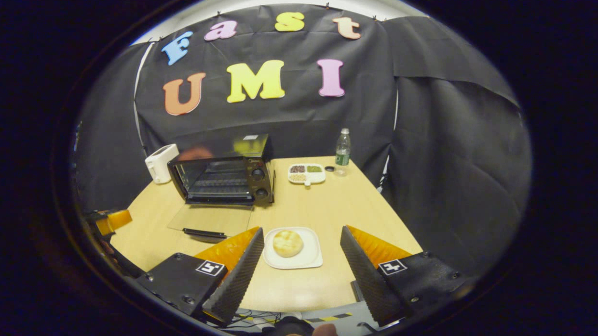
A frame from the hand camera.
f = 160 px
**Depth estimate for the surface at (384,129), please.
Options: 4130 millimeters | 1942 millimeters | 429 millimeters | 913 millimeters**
913 millimeters

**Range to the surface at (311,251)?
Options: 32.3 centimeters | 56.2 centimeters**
32.3 centimeters

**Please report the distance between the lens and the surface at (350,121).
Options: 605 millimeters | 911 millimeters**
911 millimeters

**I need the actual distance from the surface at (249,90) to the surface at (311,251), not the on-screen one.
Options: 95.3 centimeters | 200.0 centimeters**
95.3 centimeters

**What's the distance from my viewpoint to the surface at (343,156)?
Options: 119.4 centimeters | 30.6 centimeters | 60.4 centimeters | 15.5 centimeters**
60.4 centimeters

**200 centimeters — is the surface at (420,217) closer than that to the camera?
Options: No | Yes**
Yes

